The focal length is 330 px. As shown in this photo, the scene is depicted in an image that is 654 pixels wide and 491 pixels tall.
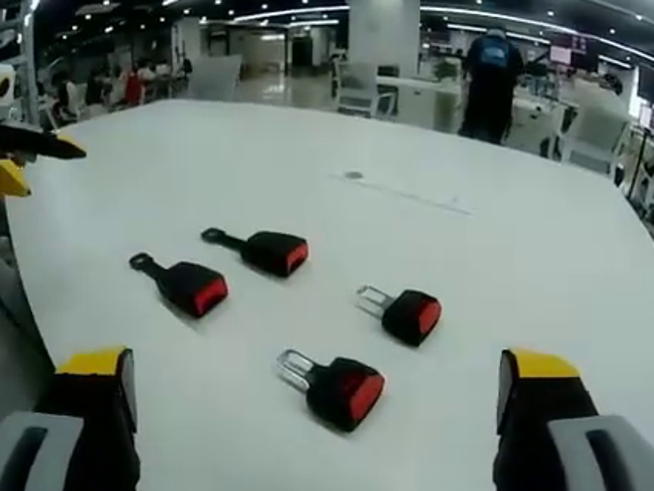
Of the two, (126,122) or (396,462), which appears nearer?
(396,462)

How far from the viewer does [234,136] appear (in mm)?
983

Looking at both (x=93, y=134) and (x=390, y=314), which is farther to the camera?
(x=93, y=134)

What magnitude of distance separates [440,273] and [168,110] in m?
1.658

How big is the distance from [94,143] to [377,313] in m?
1.165

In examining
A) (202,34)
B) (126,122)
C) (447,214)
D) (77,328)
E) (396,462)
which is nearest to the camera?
(396,462)

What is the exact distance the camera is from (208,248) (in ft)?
1.409

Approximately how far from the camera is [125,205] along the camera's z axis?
53.0 centimetres

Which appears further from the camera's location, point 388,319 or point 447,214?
point 447,214

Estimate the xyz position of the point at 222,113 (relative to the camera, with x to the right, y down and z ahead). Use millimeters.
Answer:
(-482, -611, 1365)

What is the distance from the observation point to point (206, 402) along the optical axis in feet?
0.770

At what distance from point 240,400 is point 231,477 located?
0.071 metres

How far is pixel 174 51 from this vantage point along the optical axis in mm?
4542

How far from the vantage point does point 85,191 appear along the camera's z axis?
57.4cm

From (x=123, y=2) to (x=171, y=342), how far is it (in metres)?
6.249

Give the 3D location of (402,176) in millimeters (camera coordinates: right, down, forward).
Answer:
(175, -156, 722)

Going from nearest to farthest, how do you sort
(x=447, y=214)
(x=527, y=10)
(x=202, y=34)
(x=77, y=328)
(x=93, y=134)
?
(x=77, y=328) → (x=447, y=214) → (x=93, y=134) → (x=527, y=10) → (x=202, y=34)

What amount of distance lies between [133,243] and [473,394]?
47.2 cm

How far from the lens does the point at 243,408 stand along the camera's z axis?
9.26 inches

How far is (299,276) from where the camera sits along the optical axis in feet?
1.285

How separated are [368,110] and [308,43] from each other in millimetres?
3406

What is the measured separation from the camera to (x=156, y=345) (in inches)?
10.89

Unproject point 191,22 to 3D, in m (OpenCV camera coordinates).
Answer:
(-2.419, -4.030, 4.514)
